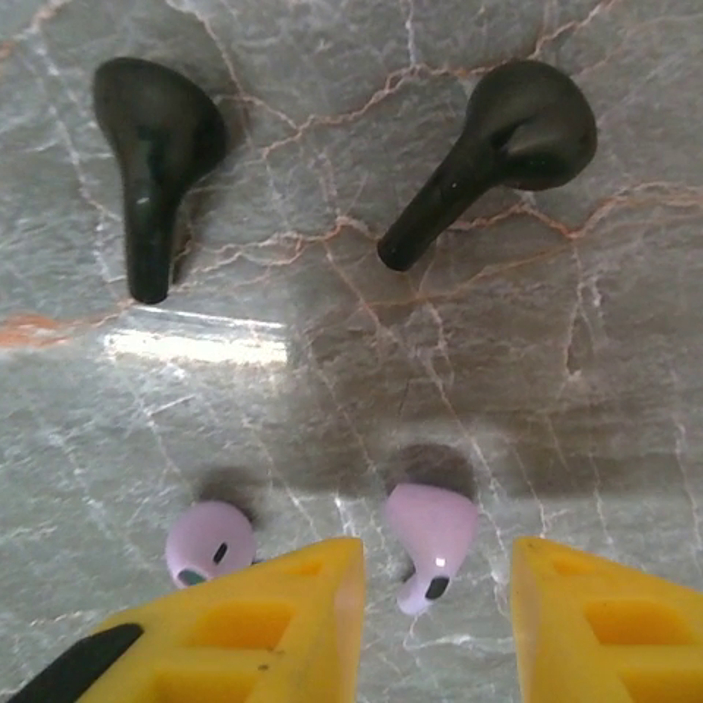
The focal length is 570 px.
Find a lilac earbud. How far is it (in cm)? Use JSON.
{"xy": [432, 520], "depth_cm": 9.5}
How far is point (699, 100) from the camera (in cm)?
7.3
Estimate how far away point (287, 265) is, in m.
0.085
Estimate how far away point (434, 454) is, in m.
0.100
